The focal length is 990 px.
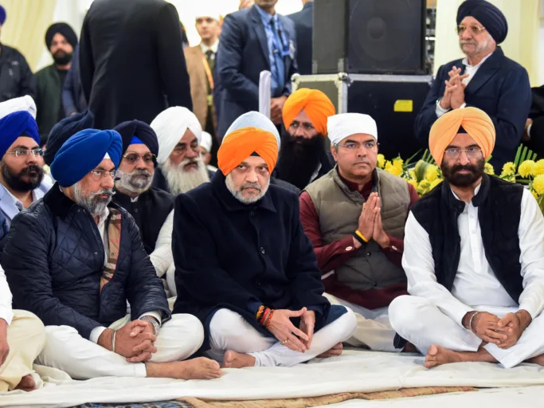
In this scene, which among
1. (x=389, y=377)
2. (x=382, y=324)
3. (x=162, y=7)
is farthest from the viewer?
(x=162, y=7)

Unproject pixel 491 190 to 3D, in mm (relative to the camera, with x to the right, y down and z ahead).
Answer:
(1028, -62, 4629)

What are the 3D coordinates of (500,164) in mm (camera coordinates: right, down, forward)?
(1347, -232, 5808)

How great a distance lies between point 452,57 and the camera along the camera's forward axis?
7.41 meters

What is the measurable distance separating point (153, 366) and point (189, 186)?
5.92ft

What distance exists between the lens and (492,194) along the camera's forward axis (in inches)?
181

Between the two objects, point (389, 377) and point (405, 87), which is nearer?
point (389, 377)

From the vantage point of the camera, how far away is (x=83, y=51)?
621 cm

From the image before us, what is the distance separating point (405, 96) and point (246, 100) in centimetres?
131

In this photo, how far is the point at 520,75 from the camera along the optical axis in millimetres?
5792

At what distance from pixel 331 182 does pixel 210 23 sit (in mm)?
3916

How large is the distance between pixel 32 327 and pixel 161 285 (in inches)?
28.0

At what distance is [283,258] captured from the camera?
4.57 metres

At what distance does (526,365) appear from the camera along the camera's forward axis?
428cm

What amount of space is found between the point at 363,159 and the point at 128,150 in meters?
1.22

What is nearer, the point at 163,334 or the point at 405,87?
the point at 163,334

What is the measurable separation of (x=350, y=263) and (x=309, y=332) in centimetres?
72

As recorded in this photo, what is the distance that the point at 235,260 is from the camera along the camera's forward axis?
177 inches

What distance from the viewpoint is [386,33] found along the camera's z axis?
636cm

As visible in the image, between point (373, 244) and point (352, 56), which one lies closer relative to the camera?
point (373, 244)

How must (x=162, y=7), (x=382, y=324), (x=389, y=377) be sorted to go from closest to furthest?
(x=389, y=377) < (x=382, y=324) < (x=162, y=7)

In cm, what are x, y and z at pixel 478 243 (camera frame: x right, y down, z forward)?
(95, 18, 456)

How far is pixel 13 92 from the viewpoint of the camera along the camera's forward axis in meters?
8.19
